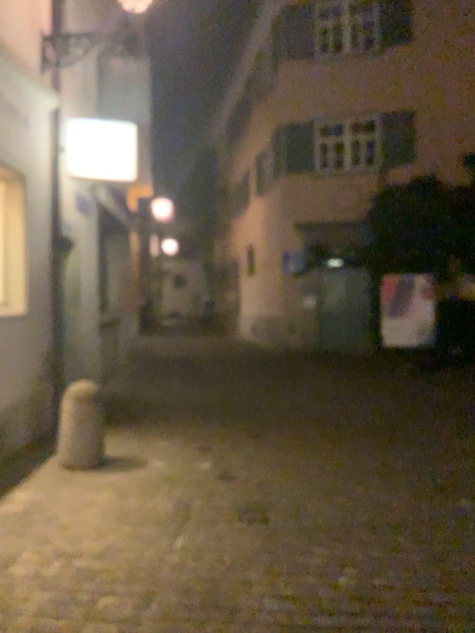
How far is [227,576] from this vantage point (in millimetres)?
2854

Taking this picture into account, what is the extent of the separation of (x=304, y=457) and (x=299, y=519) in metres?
1.39

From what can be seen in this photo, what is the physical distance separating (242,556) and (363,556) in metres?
0.71

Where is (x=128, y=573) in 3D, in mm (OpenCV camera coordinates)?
(-565, 1383, 2844)

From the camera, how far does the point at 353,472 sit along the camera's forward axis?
4.64 m

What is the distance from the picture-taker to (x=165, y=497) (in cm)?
391

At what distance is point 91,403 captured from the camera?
180 inches

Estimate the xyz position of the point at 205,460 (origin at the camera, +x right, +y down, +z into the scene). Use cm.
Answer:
(-28, 133, 481)

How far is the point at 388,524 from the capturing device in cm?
362

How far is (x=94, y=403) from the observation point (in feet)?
15.0

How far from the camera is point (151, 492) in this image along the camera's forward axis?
3982 mm

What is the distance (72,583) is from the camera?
8.99 feet

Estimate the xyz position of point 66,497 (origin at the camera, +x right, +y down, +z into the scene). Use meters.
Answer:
(-1.19, 1.32, 3.81)

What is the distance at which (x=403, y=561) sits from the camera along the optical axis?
3121 millimetres
